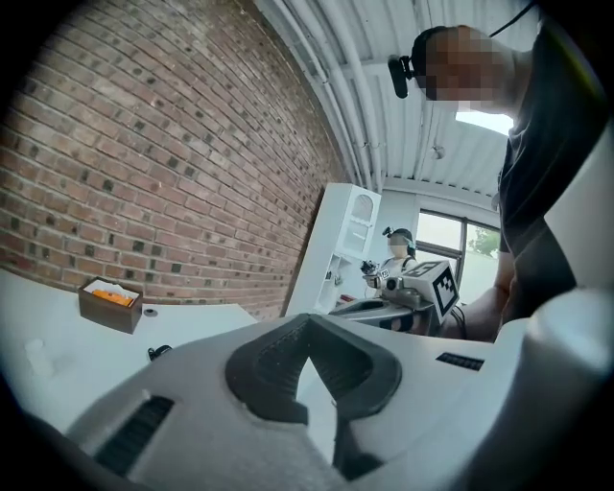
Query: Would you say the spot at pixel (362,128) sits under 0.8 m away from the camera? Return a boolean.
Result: false
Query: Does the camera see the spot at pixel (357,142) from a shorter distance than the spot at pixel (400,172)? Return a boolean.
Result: true
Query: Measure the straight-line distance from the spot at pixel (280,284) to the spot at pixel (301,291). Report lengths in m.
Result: 0.20 m
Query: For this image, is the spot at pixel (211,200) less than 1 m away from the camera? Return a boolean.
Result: true
